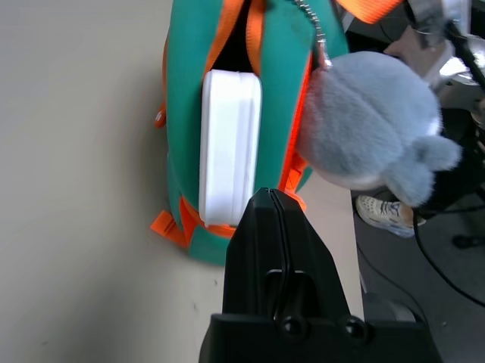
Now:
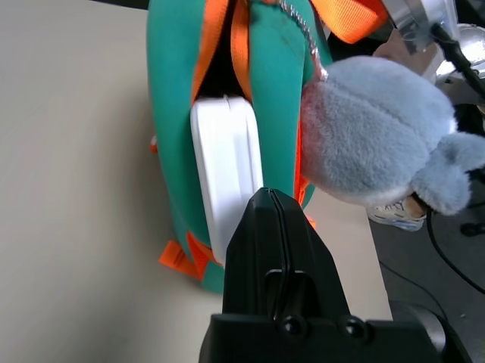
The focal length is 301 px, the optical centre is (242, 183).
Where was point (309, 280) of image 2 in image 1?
on the gripper
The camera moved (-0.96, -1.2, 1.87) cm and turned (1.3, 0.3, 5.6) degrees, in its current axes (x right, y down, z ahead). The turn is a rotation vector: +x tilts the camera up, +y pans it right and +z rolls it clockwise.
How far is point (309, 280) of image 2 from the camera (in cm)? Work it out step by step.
In image 1: it moves with the camera, so can't triangulate
Estimated depth ≈ 8.0 cm
